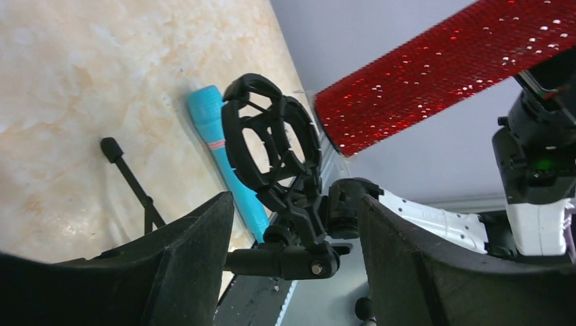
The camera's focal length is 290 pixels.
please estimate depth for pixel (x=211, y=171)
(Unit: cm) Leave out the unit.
37.5
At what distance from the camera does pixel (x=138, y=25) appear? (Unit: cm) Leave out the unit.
31.0
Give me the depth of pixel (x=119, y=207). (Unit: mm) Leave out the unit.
268
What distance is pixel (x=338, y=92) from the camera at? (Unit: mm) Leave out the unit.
146
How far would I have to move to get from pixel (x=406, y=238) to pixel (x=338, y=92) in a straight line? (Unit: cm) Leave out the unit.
8.2
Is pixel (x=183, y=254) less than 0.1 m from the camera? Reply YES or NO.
YES
